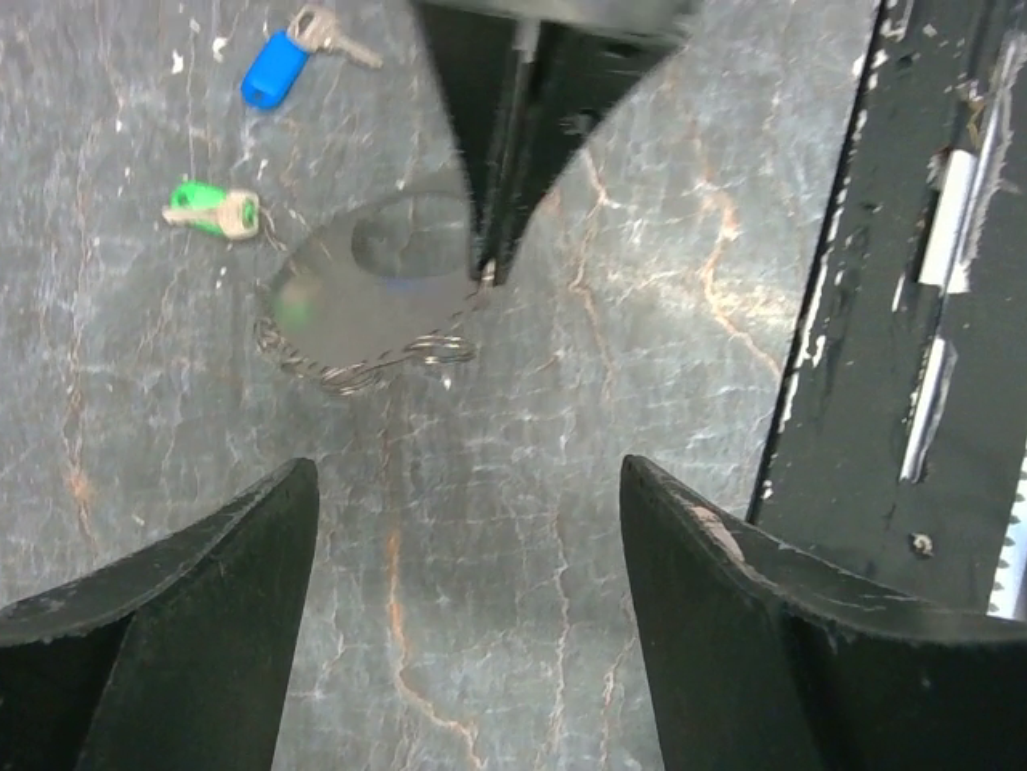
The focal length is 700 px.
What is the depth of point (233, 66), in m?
0.369
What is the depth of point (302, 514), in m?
0.137
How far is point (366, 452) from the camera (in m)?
0.352
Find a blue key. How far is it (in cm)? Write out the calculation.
Position in the image: (281, 60)
Edges: (252, 104), (293, 43)
Size in pixels = sqrt((293 - 252)^2 + (104 - 43)^2) = 73 px
Actual size ≈ 3.9 cm
Depth = focal length * actual size / size in pixels = 700 * 3.9 / 73 = 37.4 cm
